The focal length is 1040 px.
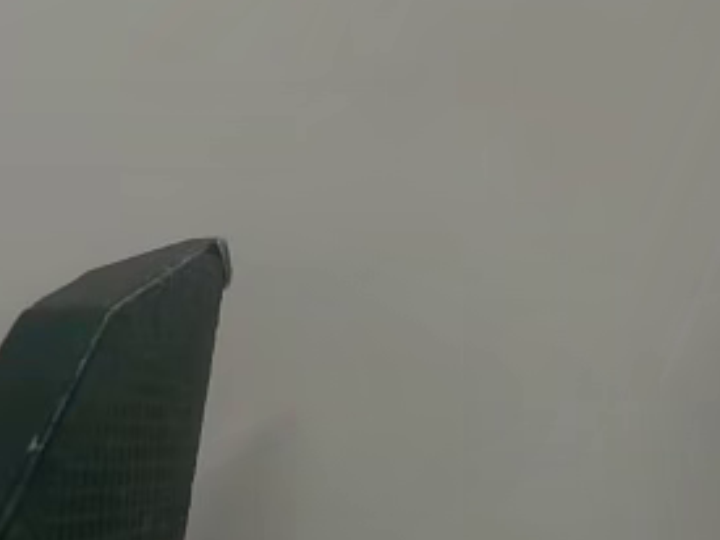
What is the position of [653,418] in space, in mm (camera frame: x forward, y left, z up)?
(113, -33, -16)

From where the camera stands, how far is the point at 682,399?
11.4 centimetres

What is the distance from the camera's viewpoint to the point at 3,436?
0.216 ft

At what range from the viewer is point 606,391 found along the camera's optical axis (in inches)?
4.59

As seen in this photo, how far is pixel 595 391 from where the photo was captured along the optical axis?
117 mm

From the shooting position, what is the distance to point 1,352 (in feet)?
0.236

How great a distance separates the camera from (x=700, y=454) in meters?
0.109

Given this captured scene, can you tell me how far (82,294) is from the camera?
0.080 m

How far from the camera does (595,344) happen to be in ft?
0.394

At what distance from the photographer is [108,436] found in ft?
0.243

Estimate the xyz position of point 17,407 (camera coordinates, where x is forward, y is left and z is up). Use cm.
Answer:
(6.8, 2.1, -0.9)
